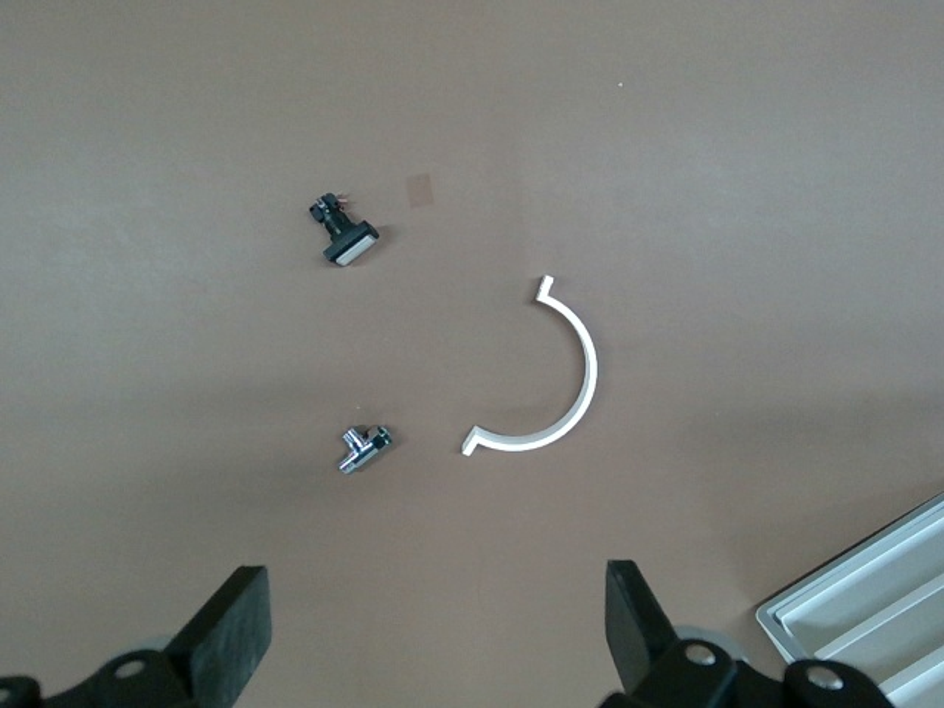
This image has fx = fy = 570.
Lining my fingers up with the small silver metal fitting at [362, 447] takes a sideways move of 4 in left.
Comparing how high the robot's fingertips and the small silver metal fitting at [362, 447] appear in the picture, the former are lower.
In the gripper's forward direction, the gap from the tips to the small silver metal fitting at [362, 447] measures 16 in.
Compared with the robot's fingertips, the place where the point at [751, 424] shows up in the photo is higher.
